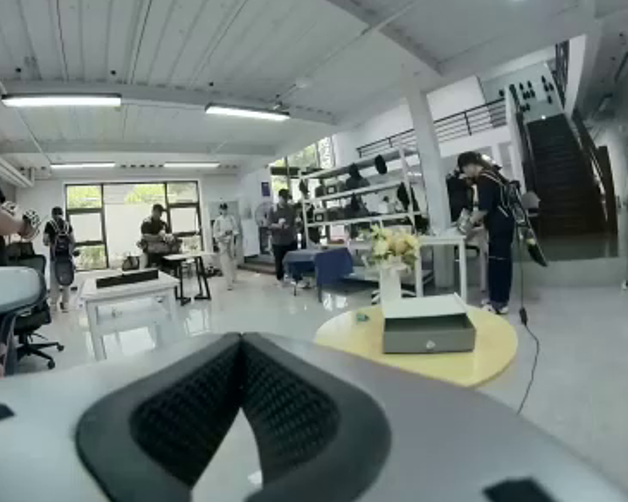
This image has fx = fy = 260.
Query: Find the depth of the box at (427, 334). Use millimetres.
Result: around 662 mm
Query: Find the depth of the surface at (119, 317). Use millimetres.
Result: around 1361 mm
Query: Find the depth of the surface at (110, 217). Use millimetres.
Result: around 4035 mm
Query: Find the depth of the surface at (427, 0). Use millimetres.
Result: around 1688 mm
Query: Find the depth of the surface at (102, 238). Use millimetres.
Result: around 3984 mm
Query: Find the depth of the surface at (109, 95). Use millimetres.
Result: around 1644 mm
